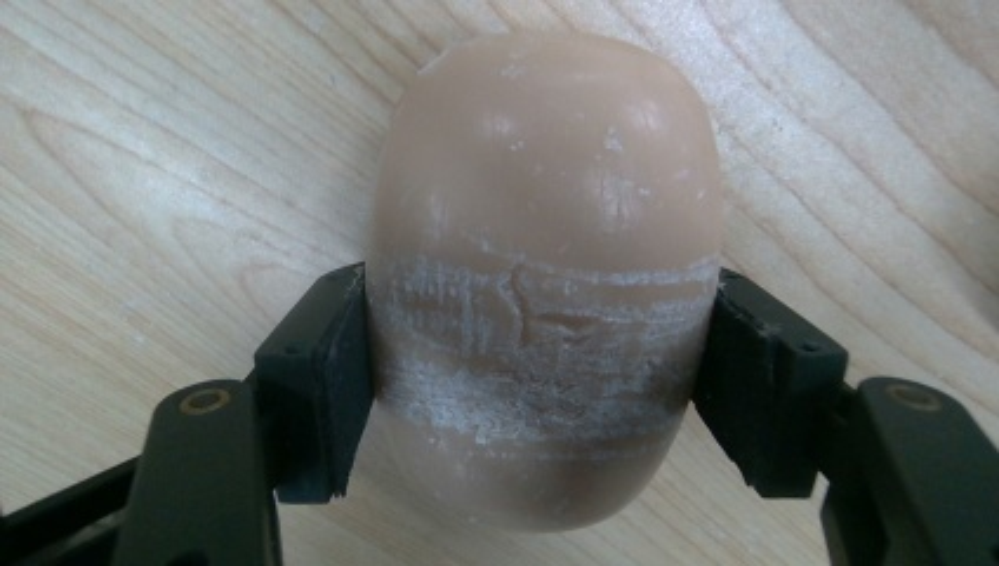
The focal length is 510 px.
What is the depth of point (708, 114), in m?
0.09
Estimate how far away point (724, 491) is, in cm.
12.2
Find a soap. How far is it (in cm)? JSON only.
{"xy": [545, 239], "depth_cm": 6.6}
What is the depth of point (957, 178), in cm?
9.2
